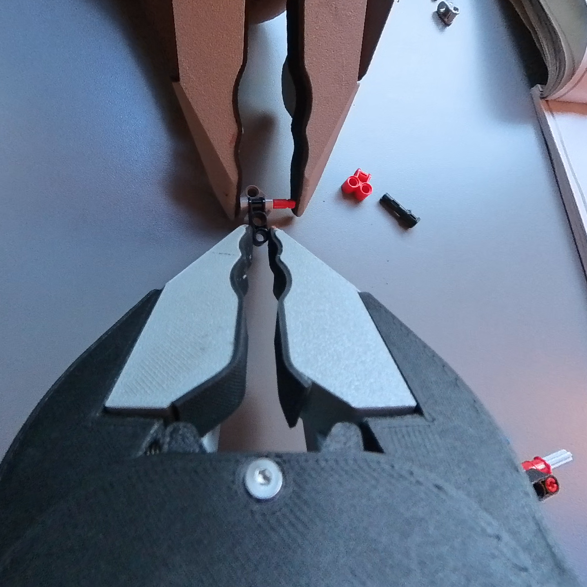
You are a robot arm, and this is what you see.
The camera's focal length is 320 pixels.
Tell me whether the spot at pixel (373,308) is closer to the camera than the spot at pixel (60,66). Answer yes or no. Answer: Yes
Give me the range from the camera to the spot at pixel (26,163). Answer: 13.1 cm
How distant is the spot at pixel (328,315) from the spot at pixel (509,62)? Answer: 26.8 cm
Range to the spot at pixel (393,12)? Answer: 20.7 cm
